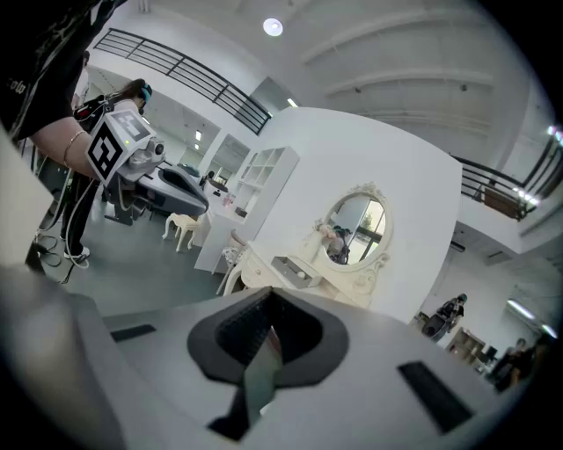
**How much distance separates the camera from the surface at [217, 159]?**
Around 3761 millimeters.

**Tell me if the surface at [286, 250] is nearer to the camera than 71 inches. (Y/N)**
Y.

